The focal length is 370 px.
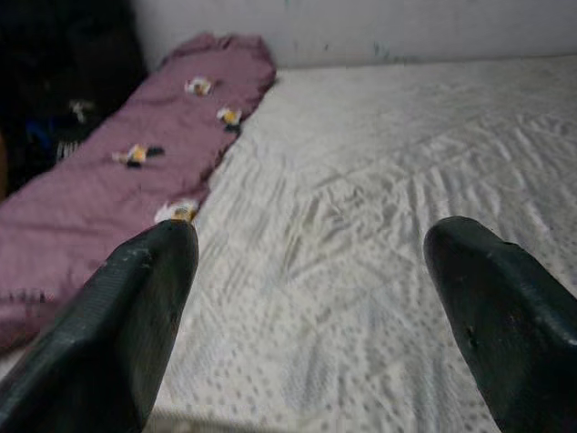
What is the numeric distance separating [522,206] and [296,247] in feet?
1.372

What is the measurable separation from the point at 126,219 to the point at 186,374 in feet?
1.246

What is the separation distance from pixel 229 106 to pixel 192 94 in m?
0.222

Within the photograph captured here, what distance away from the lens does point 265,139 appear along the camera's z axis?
1000mm

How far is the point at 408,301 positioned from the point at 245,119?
2.575ft

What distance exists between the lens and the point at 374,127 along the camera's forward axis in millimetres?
985

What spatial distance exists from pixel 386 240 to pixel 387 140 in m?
0.374

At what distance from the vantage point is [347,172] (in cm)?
82.4

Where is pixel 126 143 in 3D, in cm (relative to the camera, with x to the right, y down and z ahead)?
(-45.8, -20.6, 104.3)

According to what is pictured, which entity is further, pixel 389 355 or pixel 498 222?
pixel 498 222

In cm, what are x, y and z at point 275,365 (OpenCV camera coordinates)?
(-1.8, 19.2, 47.9)

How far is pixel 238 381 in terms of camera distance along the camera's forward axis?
1.532ft

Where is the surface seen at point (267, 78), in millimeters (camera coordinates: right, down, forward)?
(-77, -486, 1306)

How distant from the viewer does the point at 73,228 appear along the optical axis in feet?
2.441

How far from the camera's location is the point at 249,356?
493 millimetres

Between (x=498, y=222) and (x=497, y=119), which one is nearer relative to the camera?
(x=498, y=222)

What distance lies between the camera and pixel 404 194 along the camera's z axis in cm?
73.8

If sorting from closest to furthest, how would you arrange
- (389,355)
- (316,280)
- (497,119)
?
(389,355)
(316,280)
(497,119)

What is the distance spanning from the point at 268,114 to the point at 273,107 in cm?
5.5

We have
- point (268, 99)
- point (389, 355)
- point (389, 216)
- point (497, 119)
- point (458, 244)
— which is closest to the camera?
point (458, 244)

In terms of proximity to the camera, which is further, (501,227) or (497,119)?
(497,119)

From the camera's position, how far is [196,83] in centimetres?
130.9

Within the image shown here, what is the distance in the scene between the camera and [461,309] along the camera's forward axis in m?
0.084
